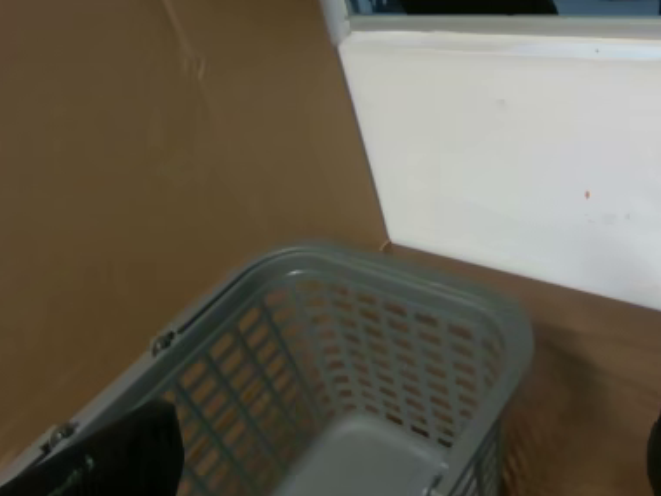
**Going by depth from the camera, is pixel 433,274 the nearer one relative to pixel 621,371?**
Yep.

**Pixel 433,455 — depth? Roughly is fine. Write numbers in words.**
Sixty-two centimetres.

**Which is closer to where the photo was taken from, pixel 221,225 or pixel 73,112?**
Pixel 73,112.

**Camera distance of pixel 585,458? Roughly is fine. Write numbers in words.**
Sixty centimetres.

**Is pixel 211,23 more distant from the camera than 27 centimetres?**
Yep.

